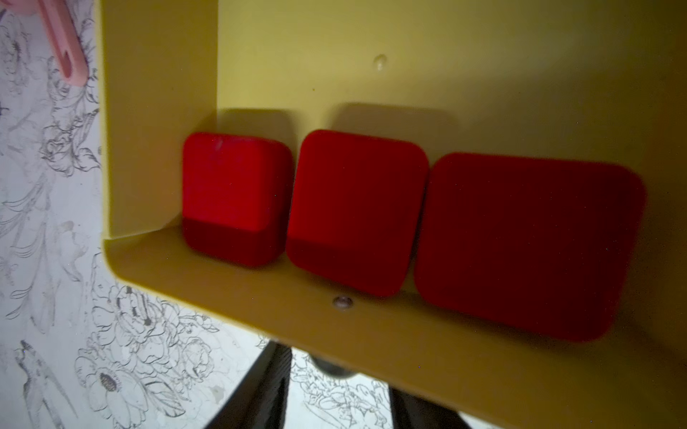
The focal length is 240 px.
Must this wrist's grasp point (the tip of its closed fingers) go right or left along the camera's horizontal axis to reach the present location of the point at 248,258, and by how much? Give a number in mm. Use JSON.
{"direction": "left", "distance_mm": 42}

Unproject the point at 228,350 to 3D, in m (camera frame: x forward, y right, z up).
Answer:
(0.163, -0.073, -0.088)

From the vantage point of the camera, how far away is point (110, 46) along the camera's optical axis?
0.298ft

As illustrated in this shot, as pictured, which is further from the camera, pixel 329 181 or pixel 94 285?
pixel 94 285

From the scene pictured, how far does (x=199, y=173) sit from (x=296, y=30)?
0.271 ft

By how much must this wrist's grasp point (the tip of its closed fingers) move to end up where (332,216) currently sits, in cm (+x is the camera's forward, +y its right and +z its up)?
(0.3, -0.3, 4.8)

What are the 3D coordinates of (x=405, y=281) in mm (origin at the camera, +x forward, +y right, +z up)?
(109, 31, -30)

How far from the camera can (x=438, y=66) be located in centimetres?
10.3

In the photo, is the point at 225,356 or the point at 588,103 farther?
the point at 225,356

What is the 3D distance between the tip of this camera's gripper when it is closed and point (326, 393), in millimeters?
67

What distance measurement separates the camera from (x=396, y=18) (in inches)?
4.21

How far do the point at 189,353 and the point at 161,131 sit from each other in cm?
14.8

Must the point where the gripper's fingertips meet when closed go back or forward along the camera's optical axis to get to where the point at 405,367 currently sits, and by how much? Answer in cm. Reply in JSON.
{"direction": "back", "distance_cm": 2.3}

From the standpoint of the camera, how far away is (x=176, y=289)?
9.4cm

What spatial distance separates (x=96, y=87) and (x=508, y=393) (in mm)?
297

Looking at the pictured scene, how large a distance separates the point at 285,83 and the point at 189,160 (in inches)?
2.38

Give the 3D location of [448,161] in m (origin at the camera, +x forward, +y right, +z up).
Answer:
(0.085, 0.039, 0.016)

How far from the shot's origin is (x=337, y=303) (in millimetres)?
96

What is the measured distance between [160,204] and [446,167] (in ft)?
0.422

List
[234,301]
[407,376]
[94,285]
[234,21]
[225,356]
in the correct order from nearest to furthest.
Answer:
[407,376], [234,301], [234,21], [225,356], [94,285]

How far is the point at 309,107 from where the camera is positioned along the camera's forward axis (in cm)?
12.4

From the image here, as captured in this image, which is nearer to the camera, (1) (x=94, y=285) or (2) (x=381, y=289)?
(2) (x=381, y=289)

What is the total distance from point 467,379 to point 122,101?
5.97 inches

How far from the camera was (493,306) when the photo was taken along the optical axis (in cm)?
8.2

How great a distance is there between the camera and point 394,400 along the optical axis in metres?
0.085

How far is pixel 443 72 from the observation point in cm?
10.3

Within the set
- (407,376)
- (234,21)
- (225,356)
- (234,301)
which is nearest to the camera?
(407,376)
